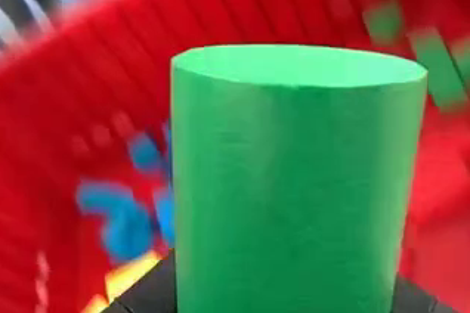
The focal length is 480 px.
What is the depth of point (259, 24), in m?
0.51
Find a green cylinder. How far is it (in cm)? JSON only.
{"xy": [297, 115], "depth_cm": 5.2}
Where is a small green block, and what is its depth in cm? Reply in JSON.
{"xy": [383, 15], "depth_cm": 51.9}
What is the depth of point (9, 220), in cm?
46.8
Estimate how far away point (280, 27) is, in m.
0.52
